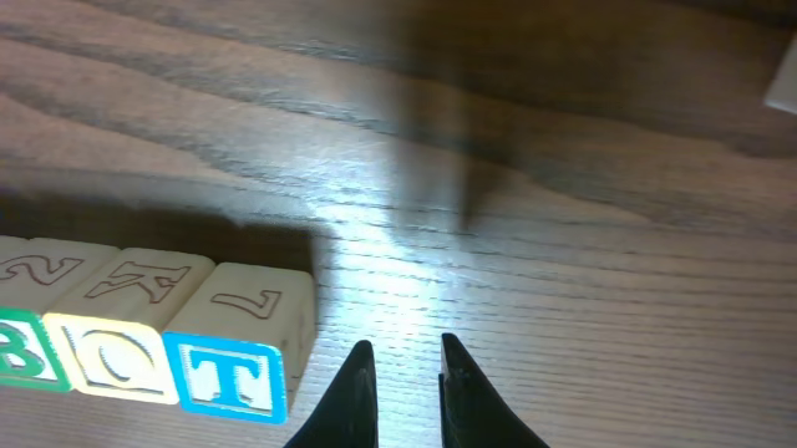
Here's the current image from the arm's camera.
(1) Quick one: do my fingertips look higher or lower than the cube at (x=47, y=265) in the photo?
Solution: lower
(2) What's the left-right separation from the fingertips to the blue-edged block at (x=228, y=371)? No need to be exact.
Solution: left: 4 cm
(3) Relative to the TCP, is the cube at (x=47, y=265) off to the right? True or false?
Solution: false
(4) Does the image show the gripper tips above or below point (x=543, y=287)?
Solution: below
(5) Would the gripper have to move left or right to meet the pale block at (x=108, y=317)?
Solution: left
